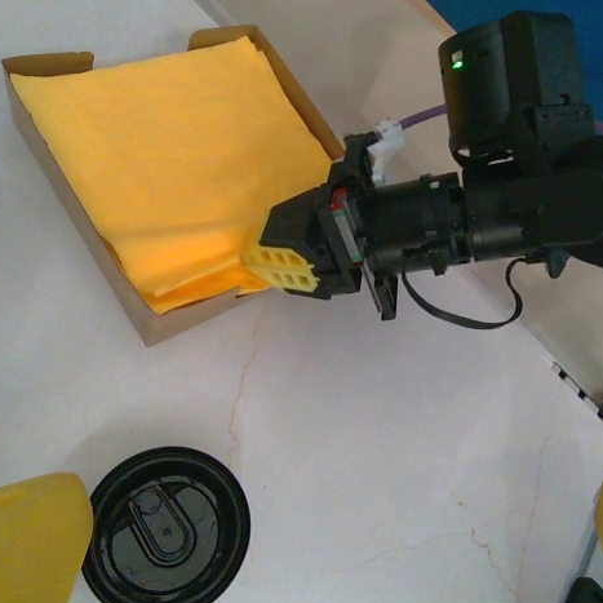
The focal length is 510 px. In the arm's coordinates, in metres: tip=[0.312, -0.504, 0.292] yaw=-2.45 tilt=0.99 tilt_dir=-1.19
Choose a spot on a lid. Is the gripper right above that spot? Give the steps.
Lid: pixel (171, 532)
Where the gripper would land: (169, 545)
Offset right in the picture ≈ 0.001 m
Offset up in the picture ≈ 0.007 m
Picture right, in the arm's axes = (cos(yaw), sin(yaw)) = (cos(-2.45), sin(-2.45)) = (-0.770, -0.638)
Picture up, in the arm's axes = (-sin(yaw), cos(yaw)) = (0.638, -0.770)
Move = offset right * picture right + offset up * picture up = 0.001 * (-0.770, -0.638) + 0.007 * (0.638, -0.770) = (0.004, -0.006) m
Goal = tip + move = (0.312, -0.504) + (0.004, -0.006) = (0.316, -0.510) m
Length of the move = sqrt(0.004^2 + (-0.006)^2) = 0.007 m
Lined up (within 0.02 m)? 0.007 < 0.02, so yes
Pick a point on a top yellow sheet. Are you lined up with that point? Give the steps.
Top yellow sheet: pixel (180, 147)
Where the gripper would land: (169, 545)
Offset right in the picture ≈ -0.031 m, ignoring height (the point only appears right of the landing spot because of the viewpoint)
Offset up in the picture ≈ 0.272 m
Picture right, in the arm's axes = (cos(yaw), sin(yaw)) = (cos(-2.45), sin(-2.45)) = (-0.770, -0.638)
Picture up, in the arm's axes = (-sin(yaw), cos(yaw)) = (0.638, -0.770)
Move = offset right * picture right + offset up * picture up = -0.031 * (-0.770, -0.638) + 0.272 * (0.638, -0.770) = (0.197, -0.190) m
Goal = tip + move = (0.312, -0.504) + (0.197, -0.190) = (0.509, -0.694) m
Length of the move = sqrt(0.197^2 + (-0.190)^2) = 0.274 m
Lined up (within 0.02 m)? 0.274 >= 0.02, so no
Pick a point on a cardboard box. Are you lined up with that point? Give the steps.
Cardboard box: pixel (156, 328)
Where the gripper would land: (169, 545)
Offset right in the picture ≈ -0.025 m
Offset up in the picture ≈ 0.128 m
Picture right, in the arm's axes = (cos(yaw), sin(yaw)) = (cos(-2.45), sin(-2.45)) = (-0.770, -0.638)
Picture up, in the arm's axes = (-sin(yaw), cos(yaw)) = (0.638, -0.770)
Move = offset right * picture right + offset up * picture up = -0.025 * (-0.770, -0.638) + 0.128 * (0.638, -0.770) = (0.101, -0.083) m
Goal = tip + move = (0.312, -0.504) + (0.101, -0.083) = (0.413, -0.587) m
Length of the move = sqrt(0.101^2 + (-0.083)^2) = 0.131 m
Lined up (within 0.02 m)? 0.131 >= 0.02, so no
